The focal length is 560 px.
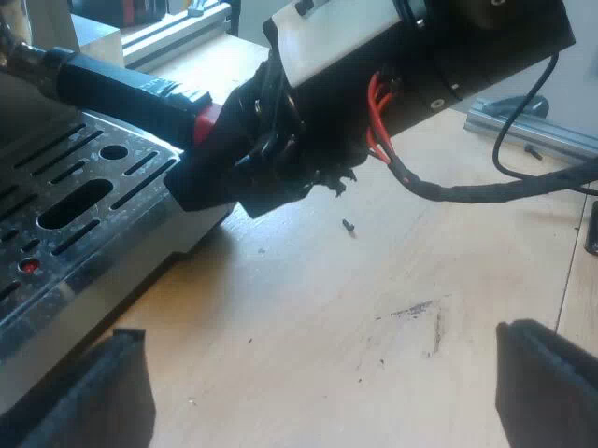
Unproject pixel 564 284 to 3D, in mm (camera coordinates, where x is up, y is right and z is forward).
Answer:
(-36, 200, 443)

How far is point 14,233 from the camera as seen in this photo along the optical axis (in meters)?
0.335

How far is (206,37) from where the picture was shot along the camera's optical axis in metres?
0.698

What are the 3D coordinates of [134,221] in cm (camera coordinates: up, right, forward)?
(1.0, -10.7, 35.2)

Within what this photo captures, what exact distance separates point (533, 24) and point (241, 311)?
0.246 meters

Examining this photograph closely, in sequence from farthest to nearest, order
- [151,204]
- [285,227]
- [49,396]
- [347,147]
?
[285,227], [151,204], [347,147], [49,396]

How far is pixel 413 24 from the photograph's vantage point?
228 millimetres

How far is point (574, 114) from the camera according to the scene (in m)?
0.592

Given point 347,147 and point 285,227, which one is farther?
point 285,227

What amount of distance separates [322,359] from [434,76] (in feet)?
0.634

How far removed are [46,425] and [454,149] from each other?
1.770ft

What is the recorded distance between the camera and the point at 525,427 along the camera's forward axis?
0.107m

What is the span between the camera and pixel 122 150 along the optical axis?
0.413 m

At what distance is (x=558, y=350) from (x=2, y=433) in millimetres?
89

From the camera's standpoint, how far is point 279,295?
15.62 inches

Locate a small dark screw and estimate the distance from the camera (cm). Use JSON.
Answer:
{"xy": [348, 226], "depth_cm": 46.2}

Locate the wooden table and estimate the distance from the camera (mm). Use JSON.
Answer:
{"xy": [355, 308], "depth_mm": 396}

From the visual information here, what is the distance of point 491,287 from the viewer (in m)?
0.430

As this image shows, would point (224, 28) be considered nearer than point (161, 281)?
No
